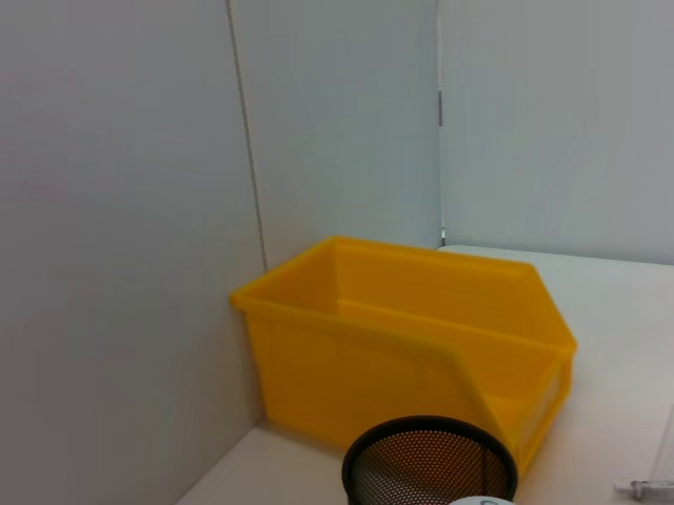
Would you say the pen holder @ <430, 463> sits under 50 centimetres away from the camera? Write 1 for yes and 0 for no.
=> 1
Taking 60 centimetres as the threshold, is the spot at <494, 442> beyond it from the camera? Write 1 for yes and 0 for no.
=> 0
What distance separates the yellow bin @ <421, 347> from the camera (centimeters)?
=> Close to 38.7 centimetres.
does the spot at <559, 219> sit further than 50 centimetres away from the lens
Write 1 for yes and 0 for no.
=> 1
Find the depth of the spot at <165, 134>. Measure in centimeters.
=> 40.1 centimetres.
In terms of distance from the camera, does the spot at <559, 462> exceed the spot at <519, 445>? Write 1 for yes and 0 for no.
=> 1
